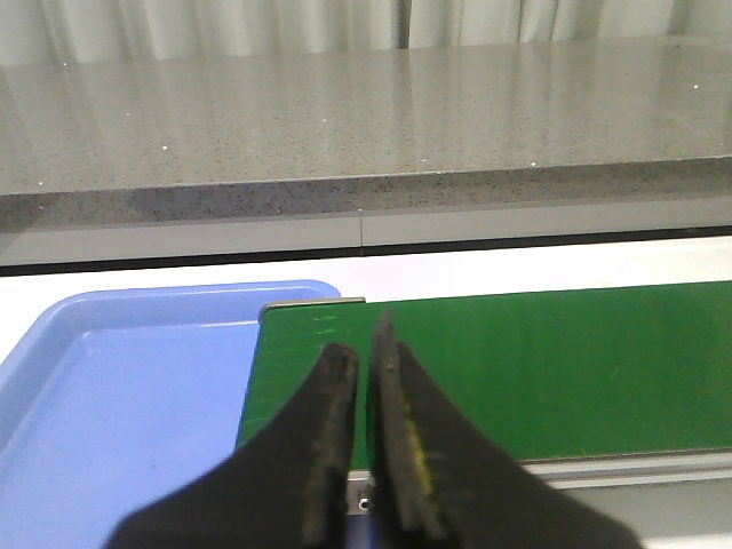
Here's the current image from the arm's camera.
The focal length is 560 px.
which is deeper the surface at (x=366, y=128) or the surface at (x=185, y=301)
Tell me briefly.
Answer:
The surface at (x=366, y=128) is the farther one.
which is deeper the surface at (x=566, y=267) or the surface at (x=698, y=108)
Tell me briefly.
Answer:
The surface at (x=698, y=108) is the farther one.
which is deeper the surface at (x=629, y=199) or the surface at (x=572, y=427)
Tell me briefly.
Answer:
The surface at (x=629, y=199) is the farther one.
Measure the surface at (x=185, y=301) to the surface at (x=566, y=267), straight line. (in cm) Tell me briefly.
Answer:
About 37.8 cm.
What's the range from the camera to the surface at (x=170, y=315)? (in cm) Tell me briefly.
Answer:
About 51.6 cm.
